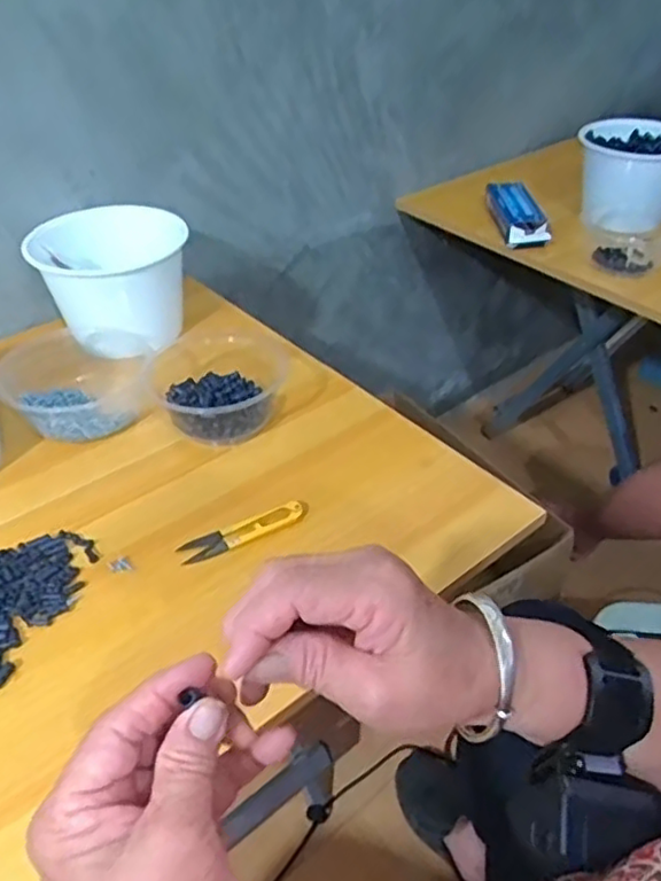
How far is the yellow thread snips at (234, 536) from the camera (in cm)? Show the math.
Opposite edges: (183, 559), (307, 506)
Physical size ≈ 11.1 cm
Size in pixels = sqrt((307 - 183)^2 + (559 - 506)^2) = 135 px
Focal length ≈ 720 px
Distance = focal length * physical size / size in pixels = 720 * 11.1 / 135 = 59.2 cm
